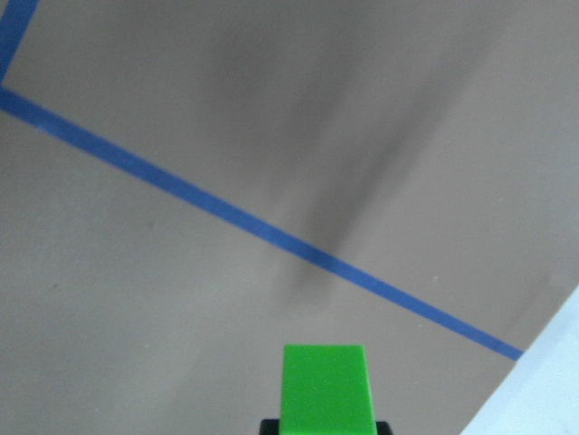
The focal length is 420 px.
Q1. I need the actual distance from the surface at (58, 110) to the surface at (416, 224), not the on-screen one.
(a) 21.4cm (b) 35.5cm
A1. a

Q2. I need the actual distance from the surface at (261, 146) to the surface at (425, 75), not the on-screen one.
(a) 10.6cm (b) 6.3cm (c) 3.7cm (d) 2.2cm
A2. a

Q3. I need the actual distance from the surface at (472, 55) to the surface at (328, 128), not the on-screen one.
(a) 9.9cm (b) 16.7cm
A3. a

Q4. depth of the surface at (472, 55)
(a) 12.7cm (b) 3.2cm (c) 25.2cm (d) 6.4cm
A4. c

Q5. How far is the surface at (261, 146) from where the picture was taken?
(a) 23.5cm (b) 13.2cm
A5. a

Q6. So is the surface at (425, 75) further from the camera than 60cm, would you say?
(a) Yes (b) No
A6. b

